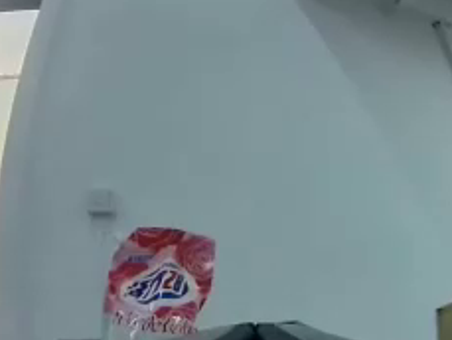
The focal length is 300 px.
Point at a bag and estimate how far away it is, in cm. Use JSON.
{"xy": [158, 281], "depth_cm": 54.7}
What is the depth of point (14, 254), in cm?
88.7
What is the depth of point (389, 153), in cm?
144.4
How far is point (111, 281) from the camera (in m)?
0.53
